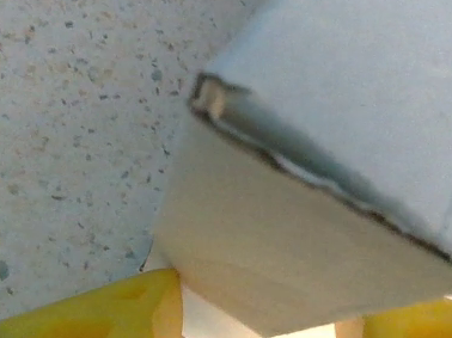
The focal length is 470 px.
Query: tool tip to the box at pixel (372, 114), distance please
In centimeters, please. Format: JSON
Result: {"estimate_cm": 6.3}
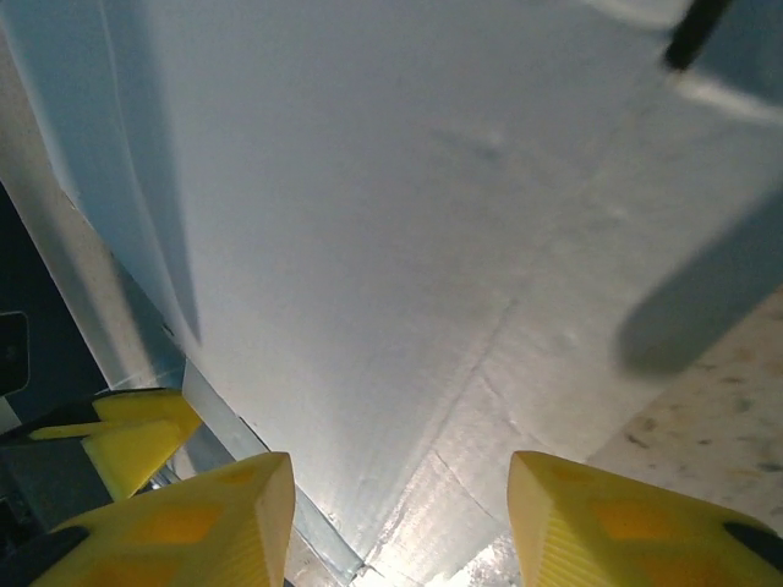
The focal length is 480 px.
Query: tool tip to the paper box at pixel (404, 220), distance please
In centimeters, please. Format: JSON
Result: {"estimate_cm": 5.5}
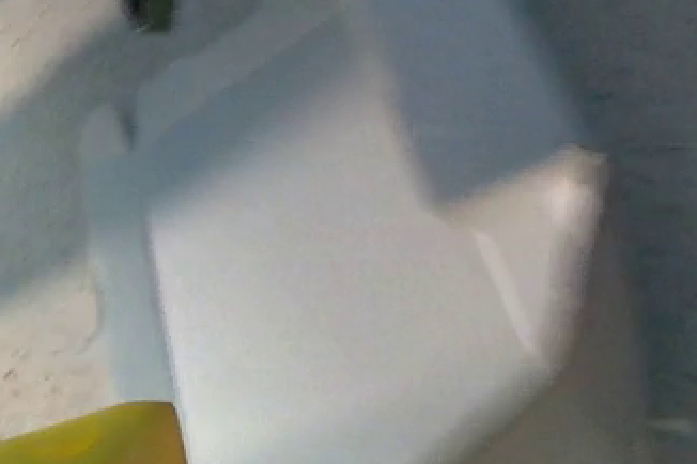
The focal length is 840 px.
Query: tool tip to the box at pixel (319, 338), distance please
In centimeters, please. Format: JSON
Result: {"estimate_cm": 20.7}
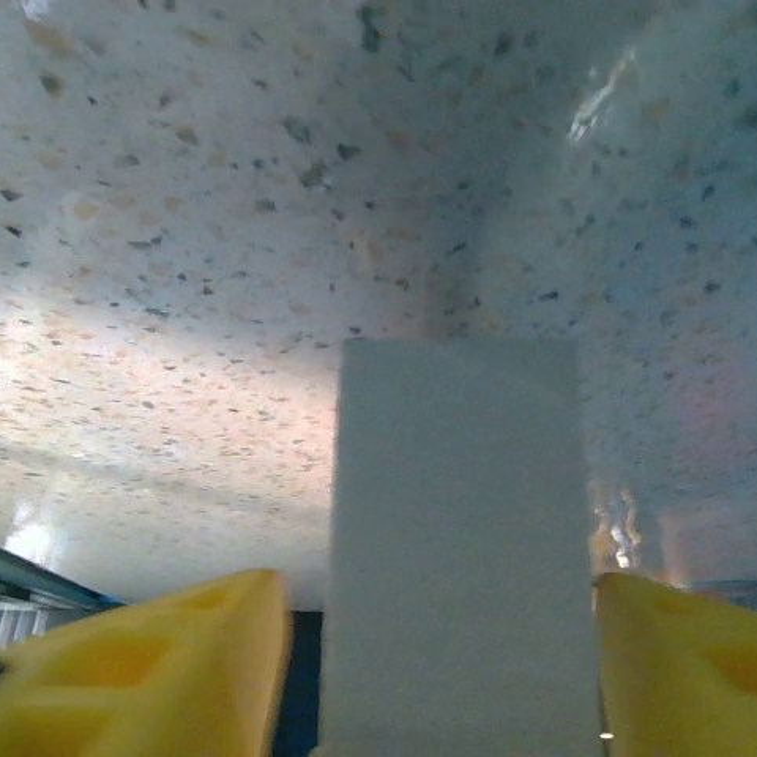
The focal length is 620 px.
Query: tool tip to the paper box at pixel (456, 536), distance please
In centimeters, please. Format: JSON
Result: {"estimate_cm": 1.7}
